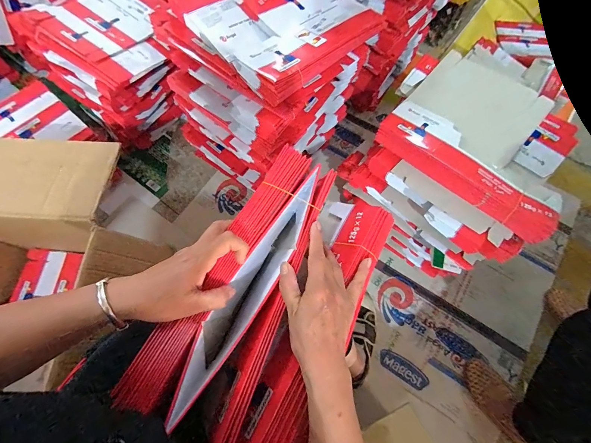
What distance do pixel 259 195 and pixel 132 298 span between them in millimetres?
171

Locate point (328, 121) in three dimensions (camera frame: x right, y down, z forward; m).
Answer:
(0.095, -0.289, 0.805)

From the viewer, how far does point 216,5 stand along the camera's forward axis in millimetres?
543

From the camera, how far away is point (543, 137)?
0.577 m

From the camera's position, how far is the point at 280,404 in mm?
309

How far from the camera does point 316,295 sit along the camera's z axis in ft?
0.976

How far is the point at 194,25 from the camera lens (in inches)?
20.66

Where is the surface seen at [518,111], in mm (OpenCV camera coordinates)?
(475, -235, 597)

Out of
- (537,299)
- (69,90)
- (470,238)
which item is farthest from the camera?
(69,90)

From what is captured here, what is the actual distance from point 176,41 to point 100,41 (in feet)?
1.410

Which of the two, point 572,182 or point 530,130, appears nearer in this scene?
point 530,130

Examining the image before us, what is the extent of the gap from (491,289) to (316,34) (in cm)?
82.9

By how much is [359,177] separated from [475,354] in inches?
23.83

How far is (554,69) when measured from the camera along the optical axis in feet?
3.101

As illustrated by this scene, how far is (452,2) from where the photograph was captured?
3.344 ft

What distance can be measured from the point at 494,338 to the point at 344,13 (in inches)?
36.66

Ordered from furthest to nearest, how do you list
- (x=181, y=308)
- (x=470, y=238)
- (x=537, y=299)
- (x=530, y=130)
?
1. (x=537, y=299)
2. (x=530, y=130)
3. (x=470, y=238)
4. (x=181, y=308)

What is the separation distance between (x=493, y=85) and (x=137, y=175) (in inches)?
41.31

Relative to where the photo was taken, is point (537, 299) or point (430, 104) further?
point (537, 299)

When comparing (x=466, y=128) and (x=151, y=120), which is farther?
(x=151, y=120)

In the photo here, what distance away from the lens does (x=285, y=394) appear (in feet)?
1.028

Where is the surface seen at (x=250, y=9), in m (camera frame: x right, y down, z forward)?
(-0.091, -0.427, 0.565)

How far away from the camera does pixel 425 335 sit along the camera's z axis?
803 millimetres
